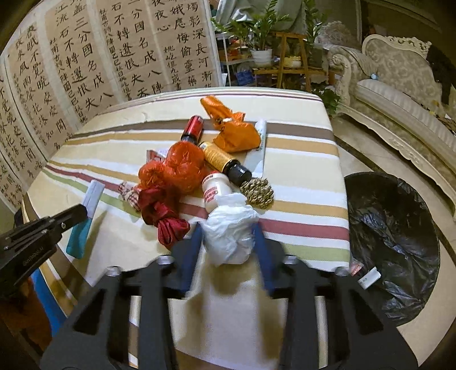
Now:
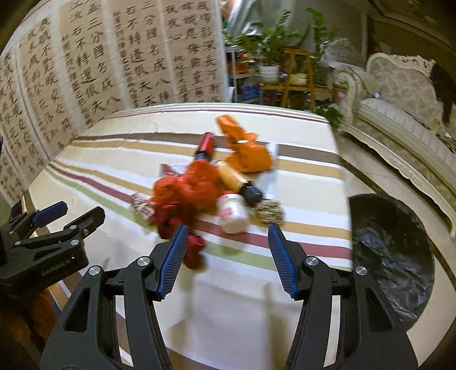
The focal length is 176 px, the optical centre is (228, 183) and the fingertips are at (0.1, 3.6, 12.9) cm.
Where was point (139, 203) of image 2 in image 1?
[126, 191]
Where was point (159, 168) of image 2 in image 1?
[146, 155]
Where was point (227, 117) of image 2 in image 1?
[210, 97]
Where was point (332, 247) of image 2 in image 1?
[327, 227]
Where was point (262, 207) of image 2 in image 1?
[249, 186]
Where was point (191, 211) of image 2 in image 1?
[175, 194]
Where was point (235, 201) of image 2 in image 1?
[219, 181]
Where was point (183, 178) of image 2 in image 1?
[166, 161]
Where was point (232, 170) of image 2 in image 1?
[218, 151]
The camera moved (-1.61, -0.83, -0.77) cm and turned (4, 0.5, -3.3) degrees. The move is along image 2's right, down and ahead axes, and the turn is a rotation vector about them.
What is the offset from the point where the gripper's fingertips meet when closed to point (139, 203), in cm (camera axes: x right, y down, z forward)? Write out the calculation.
Match in image 1: (126, 191)
Lens distortion: too large to triangulate
Depth by eye ≈ 18.4 cm
Right of the camera ≈ -10.4 cm
Down from the camera ≈ 2.3 cm
Offset = (right, down, depth) − fingertips = (-10.4, 2.3, 18.4) − (0.1, 3.6, 12.9) = (-10.5, -1.3, 5.5) cm
Between the fingers? no
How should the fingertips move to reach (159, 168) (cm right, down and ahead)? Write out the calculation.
Match in image 1: (146, 155)
Lens distortion: too large to triangulate
Depth by eye ≈ 24.7 cm
Right of the camera ≈ -10.3 cm
Down from the camera ≈ -2.2 cm
Offset = (right, down, depth) − fingertips = (-10.3, -2.2, 24.7) − (0.1, 3.6, 12.9) = (-10.4, -5.8, 11.8) cm
Between the fingers? no
